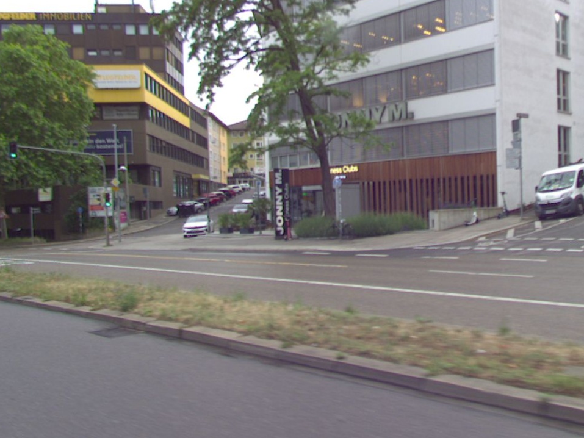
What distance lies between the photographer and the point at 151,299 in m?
10.6

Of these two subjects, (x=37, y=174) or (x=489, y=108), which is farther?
(x=37, y=174)

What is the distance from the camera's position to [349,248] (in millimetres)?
24956

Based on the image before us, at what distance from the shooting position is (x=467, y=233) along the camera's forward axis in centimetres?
2504

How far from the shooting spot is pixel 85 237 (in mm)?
59496

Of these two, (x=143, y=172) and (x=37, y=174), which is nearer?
(x=37, y=174)

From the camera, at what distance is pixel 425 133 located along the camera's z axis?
34.1 meters

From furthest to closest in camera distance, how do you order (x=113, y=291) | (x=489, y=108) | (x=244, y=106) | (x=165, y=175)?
(x=165, y=175)
(x=489, y=108)
(x=244, y=106)
(x=113, y=291)

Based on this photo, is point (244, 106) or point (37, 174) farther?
point (37, 174)

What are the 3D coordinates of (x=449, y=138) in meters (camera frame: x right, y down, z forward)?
(8.75, -4.36, 32.85)

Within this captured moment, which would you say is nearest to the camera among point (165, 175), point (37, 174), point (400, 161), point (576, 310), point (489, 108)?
point (576, 310)

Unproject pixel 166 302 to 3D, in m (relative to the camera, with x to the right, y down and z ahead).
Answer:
(-1.93, 1.29, 10.09)

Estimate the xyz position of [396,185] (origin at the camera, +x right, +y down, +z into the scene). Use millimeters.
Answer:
(6273, -1920, 35769)

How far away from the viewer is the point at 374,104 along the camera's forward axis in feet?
121

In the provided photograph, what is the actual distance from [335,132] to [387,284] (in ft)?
69.4

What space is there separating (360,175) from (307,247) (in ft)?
40.4

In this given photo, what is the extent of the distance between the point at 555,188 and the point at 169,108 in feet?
213

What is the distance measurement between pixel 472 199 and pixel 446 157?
2834 millimetres

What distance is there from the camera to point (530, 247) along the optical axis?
1936 cm

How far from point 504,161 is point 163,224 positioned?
4365cm

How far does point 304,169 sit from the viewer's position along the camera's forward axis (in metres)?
42.2

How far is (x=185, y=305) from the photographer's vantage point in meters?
9.69

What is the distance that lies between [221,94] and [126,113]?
129 ft
